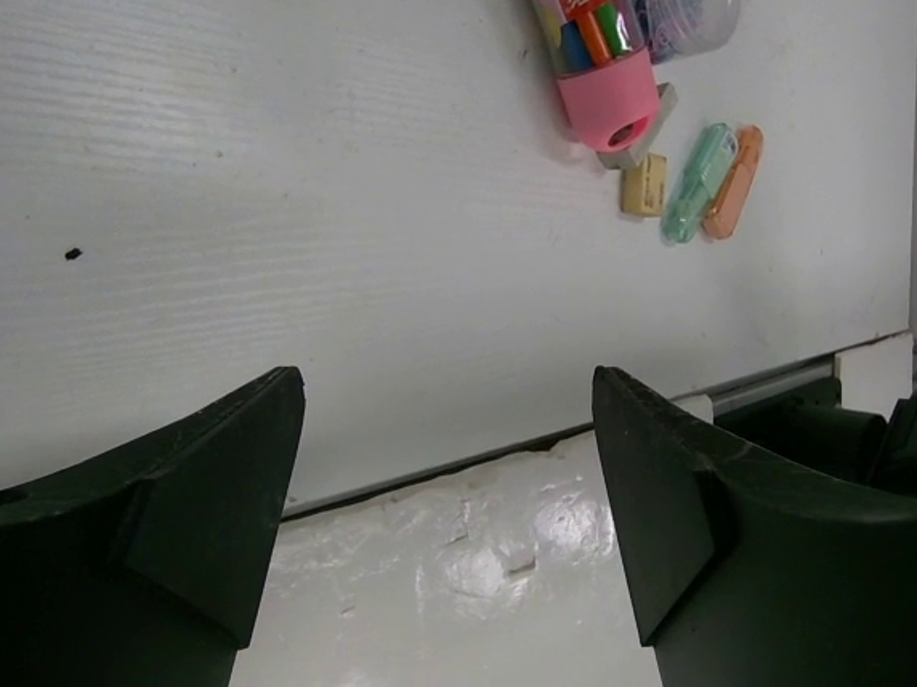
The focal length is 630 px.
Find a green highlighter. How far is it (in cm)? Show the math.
Position in the image: (707, 170)
Opposite edges: (683, 175), (717, 192)
Size in pixels = sqrt((717 - 683)**2 + (192 - 175)**2) = 38 px
True size ~ 2.4 cm
Depth = focal length * true size / size in pixels = 630 * 2.4 / 38 = 39.8 cm
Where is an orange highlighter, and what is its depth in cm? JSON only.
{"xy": [722, 221], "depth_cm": 38.3}
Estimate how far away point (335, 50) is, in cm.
22.9
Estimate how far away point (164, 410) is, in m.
0.199
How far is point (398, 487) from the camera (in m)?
0.263
